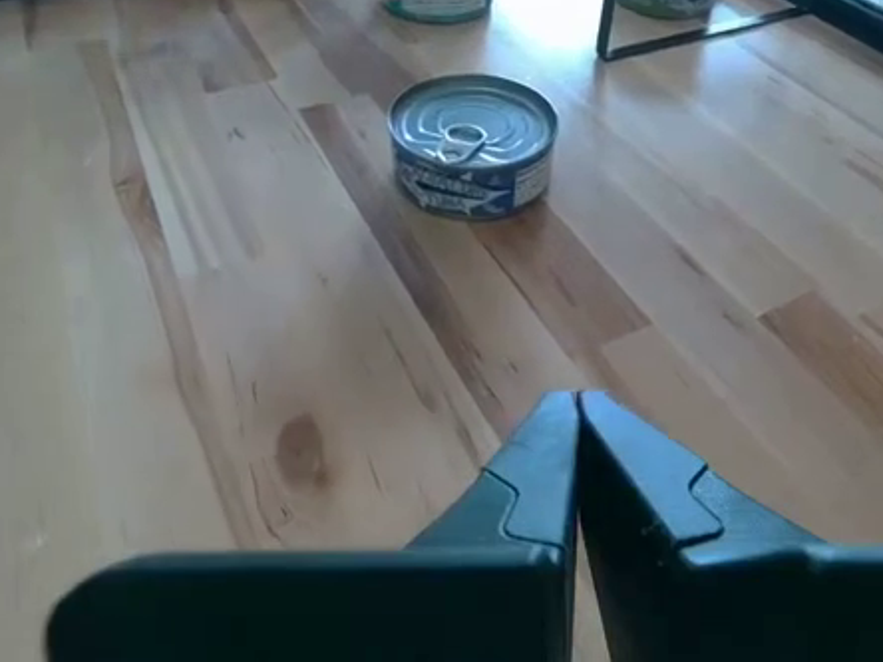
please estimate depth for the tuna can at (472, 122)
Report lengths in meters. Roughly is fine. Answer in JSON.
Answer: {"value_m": 0.32}
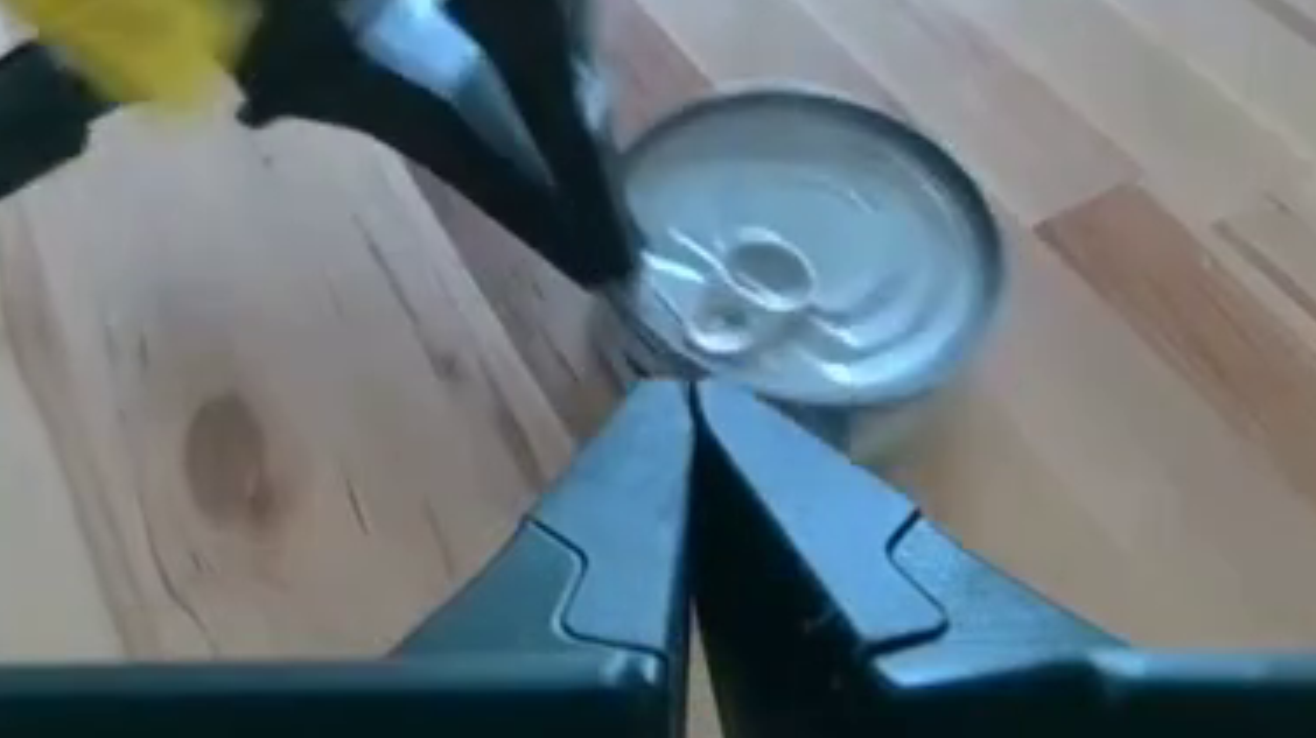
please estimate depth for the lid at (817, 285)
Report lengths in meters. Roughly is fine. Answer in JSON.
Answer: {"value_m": 0.25}
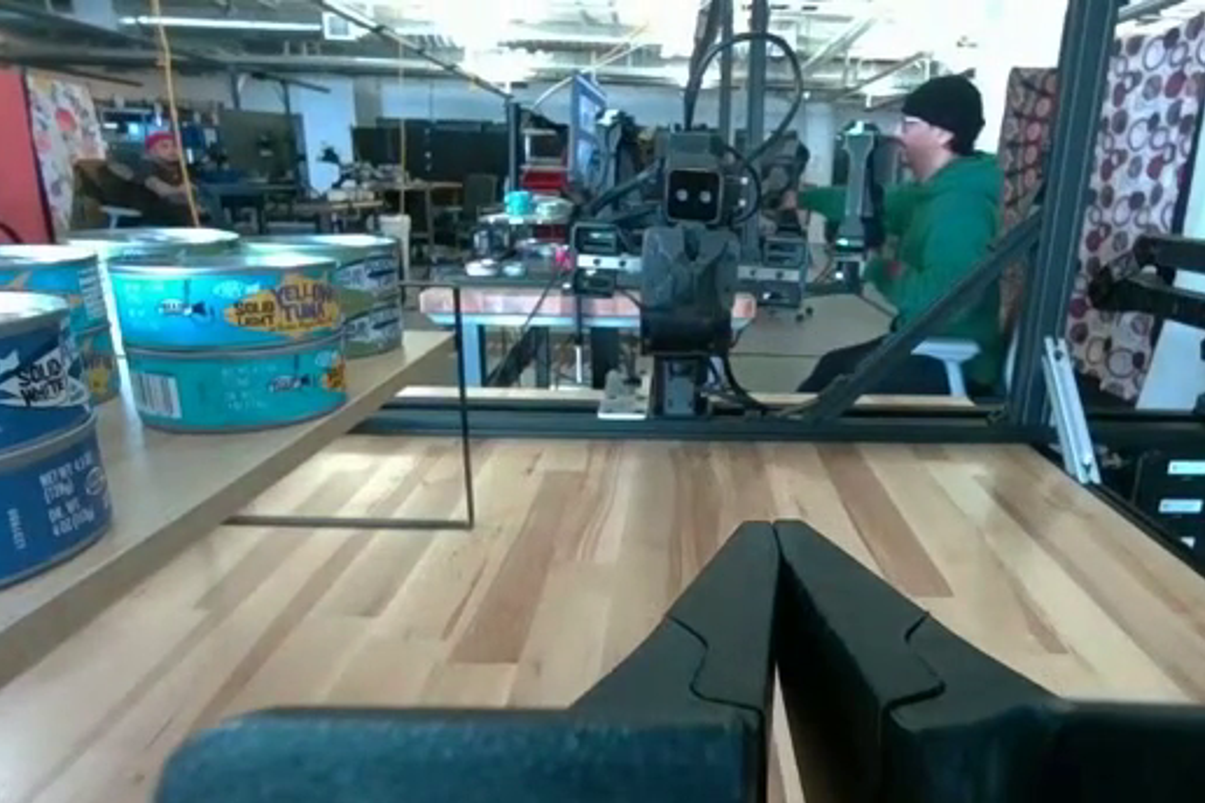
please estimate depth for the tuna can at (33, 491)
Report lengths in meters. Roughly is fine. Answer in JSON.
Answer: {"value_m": 0.19}
